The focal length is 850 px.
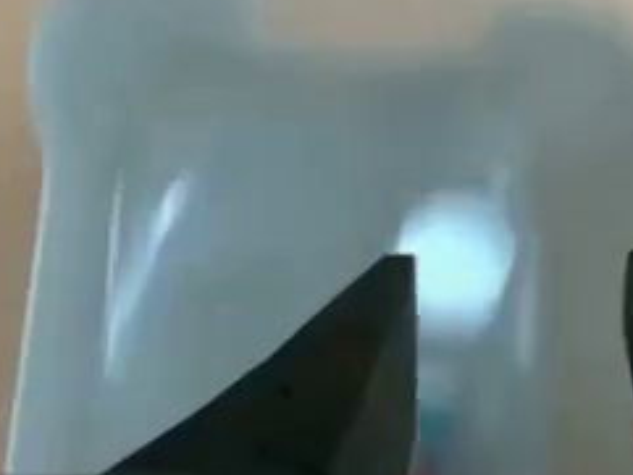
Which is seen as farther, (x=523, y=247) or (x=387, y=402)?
(x=523, y=247)

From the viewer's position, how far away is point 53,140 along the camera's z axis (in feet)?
0.785

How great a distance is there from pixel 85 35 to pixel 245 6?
0.044 meters

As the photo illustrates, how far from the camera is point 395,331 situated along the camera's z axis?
0.272 feet

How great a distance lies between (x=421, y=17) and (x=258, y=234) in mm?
81

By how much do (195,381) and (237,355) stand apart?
0.48 inches

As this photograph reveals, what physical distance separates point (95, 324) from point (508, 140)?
122 millimetres

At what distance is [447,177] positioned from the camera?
0.244m

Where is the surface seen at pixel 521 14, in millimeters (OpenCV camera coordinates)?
(63, -69, 253)

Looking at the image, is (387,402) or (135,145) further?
(135,145)

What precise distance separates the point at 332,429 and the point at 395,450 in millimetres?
22

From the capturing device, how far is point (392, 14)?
9.83 inches

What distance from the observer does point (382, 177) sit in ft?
0.795

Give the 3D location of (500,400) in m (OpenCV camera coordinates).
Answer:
(0.051, 0.045, 0.237)

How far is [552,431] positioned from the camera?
236mm

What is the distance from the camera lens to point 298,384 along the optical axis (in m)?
0.072

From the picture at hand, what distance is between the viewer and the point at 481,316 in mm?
239

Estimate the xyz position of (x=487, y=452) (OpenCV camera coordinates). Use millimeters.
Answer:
(47, 58, 235)

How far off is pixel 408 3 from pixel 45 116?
0.347 feet

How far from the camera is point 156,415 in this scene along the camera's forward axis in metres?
0.231

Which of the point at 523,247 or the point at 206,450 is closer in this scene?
the point at 206,450
